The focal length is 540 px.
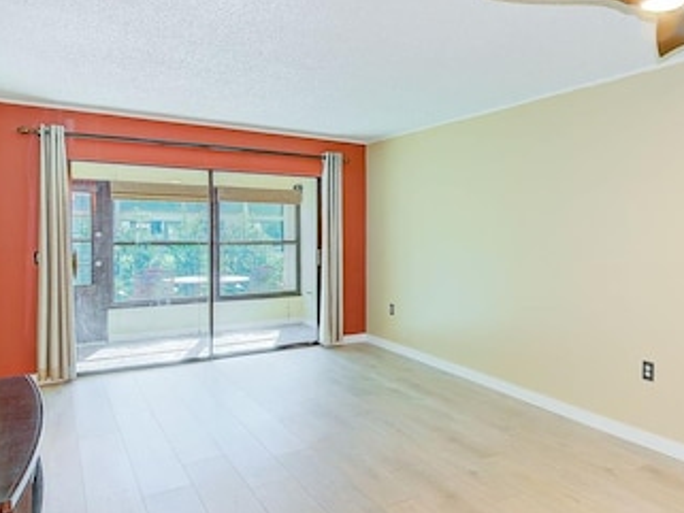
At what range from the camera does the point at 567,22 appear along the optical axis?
2.44m

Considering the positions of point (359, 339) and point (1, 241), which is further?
point (359, 339)

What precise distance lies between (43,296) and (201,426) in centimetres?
198

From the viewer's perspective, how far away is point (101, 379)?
5.13 metres

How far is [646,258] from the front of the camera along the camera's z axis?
122 inches

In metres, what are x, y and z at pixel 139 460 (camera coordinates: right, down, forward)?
(-1.11, 1.17, 3.40)

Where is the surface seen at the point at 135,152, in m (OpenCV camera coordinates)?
(-1.82, -0.97, 5.36)

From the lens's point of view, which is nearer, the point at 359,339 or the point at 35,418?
the point at 35,418

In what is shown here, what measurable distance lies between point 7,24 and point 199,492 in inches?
100

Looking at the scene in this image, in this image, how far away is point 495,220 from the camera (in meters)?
4.39

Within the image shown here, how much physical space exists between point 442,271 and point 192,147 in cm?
268

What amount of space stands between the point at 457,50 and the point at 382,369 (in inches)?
124

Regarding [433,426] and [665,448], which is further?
[433,426]

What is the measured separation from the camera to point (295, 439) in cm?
355

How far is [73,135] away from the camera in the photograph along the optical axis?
510cm

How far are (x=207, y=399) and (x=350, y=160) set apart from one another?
121 inches

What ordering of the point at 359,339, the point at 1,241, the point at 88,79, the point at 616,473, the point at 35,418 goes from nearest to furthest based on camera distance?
the point at 35,418 → the point at 616,473 → the point at 88,79 → the point at 1,241 → the point at 359,339

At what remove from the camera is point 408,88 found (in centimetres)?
381

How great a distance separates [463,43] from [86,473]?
3.13 m

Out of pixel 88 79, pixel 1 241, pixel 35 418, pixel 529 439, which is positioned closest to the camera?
pixel 35 418

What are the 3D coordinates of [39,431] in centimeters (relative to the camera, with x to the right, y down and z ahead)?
(-103, 61, 216)

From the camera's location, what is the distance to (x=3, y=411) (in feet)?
7.71

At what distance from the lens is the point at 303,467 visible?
3.15 m
